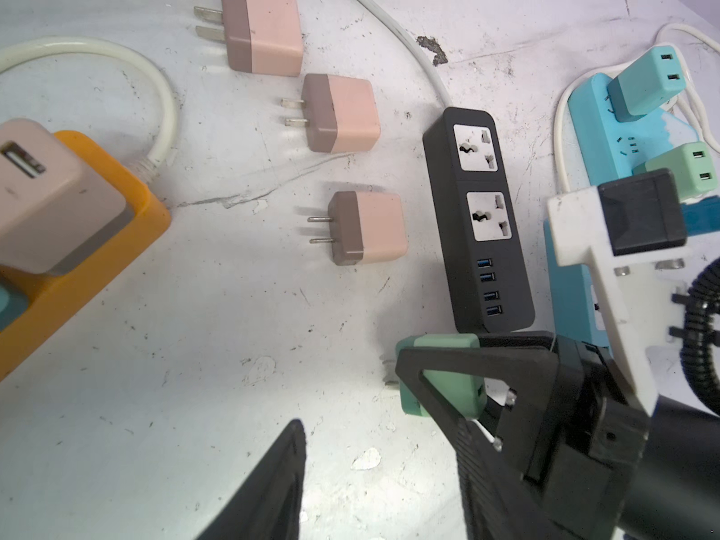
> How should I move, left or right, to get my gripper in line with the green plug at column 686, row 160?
right
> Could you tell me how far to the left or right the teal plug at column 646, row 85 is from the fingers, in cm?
right by 23.6 cm
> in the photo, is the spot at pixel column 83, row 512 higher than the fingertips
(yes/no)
no
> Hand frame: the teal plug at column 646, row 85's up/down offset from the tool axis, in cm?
up by 10.1 cm
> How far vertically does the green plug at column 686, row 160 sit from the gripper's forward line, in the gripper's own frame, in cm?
up by 4.8 cm
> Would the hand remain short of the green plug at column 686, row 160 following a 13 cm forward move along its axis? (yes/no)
yes
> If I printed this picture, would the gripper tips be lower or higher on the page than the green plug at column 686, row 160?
lower
